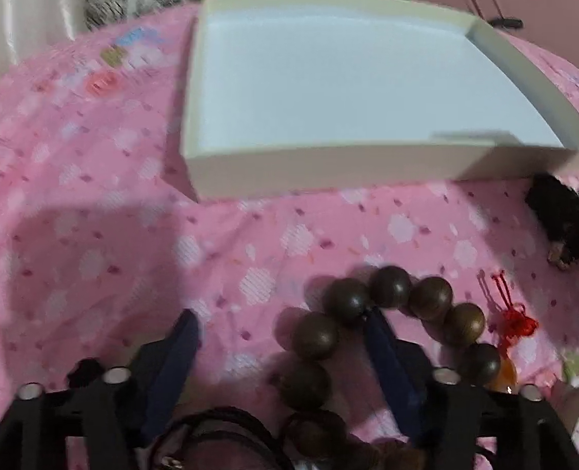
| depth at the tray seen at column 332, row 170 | 0.146 metres |
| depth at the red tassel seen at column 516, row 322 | 0.116 metres |
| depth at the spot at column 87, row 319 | 0.118 metres |
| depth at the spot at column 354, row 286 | 0.120 metres |
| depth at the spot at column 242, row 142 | 0.174 metres |
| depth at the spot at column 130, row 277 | 0.130 metres |
